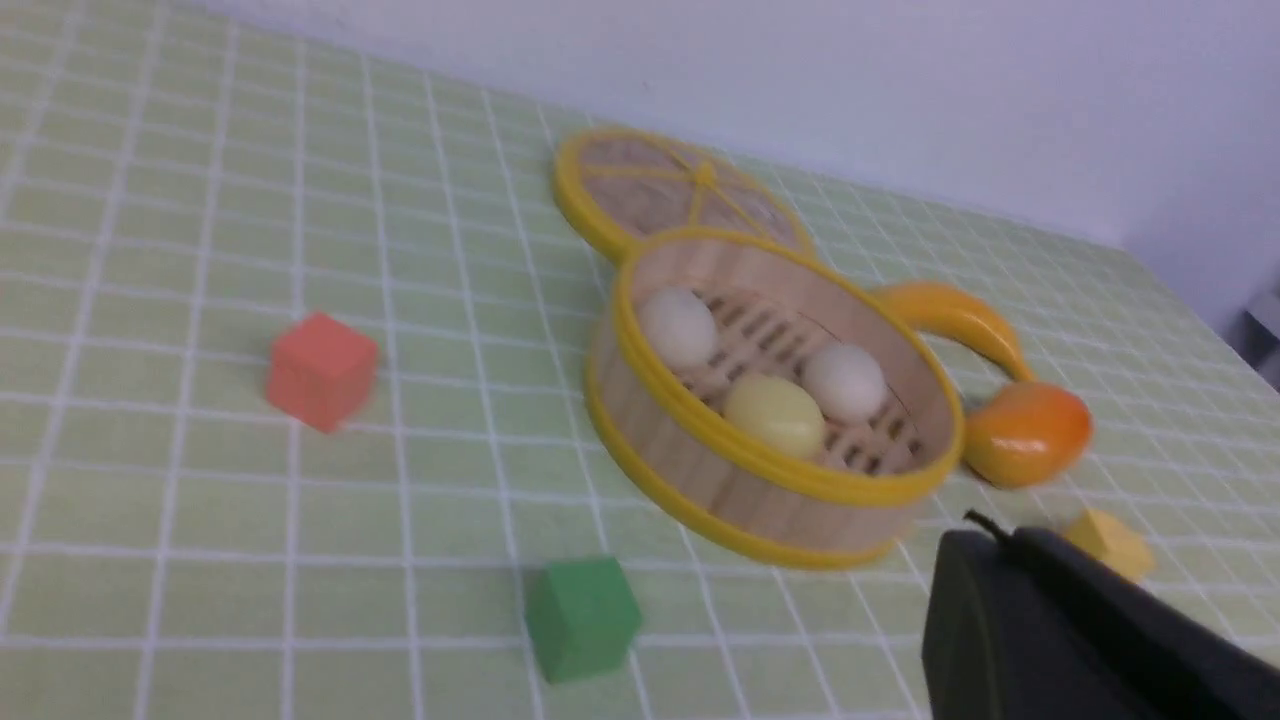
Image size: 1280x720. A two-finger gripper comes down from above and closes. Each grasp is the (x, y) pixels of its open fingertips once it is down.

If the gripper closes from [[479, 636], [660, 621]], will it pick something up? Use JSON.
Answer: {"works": true}

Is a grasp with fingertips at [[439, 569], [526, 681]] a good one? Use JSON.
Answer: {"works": false, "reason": "slips"}

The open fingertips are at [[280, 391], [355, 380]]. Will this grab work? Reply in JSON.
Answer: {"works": false, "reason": "too_narrow"}

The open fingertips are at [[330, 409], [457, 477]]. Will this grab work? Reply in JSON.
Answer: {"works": false, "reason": "finger_hits_object"}

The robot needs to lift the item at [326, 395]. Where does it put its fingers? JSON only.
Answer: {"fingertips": [[267, 356], [372, 416]]}

